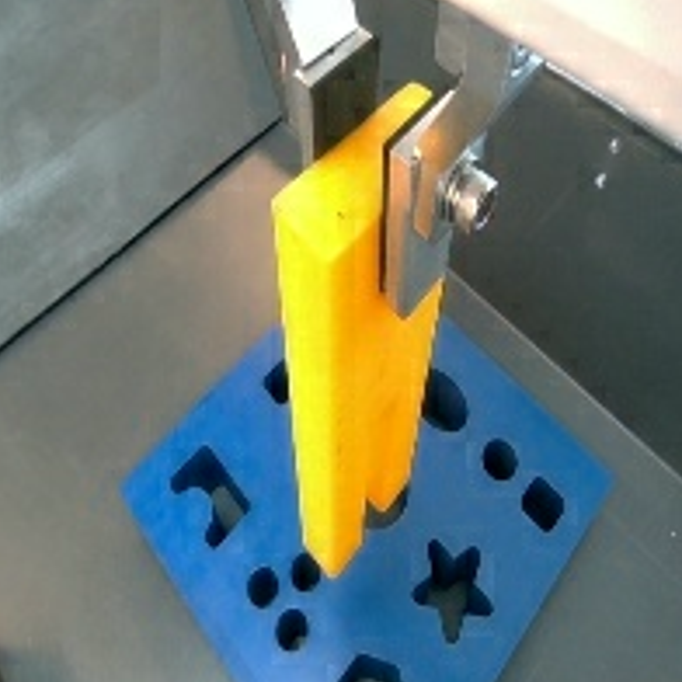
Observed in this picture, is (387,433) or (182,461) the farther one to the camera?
(182,461)

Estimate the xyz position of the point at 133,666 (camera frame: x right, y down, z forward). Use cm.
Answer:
(-13.6, 16.1, 35.2)

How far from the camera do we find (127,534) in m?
0.39

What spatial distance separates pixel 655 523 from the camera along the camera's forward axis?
1.234 feet

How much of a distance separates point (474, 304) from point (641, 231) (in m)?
0.14

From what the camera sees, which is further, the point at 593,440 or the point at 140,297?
the point at 140,297

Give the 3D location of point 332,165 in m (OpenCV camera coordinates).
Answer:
(-0.002, -0.033, 0.138)

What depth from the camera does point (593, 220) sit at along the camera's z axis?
1.250 ft

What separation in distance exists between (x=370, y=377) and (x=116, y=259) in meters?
0.41

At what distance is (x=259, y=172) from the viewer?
0.56m

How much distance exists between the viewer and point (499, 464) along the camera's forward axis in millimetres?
367

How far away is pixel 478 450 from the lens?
1.159 ft

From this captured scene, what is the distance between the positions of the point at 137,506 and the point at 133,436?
0.09 metres

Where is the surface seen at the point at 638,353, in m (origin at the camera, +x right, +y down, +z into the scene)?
(0.214, 0.007, 0.386)

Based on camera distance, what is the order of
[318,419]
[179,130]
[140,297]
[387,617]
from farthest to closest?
[179,130] > [140,297] > [387,617] > [318,419]

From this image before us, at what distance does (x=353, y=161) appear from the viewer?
0.14m

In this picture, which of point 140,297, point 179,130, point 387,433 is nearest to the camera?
point 387,433

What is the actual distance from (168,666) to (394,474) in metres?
0.21

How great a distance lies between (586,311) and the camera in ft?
1.33

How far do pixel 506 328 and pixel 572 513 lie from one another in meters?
0.15

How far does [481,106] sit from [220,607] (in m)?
0.28

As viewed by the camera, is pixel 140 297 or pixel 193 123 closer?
pixel 140 297

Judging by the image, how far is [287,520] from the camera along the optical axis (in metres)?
0.34
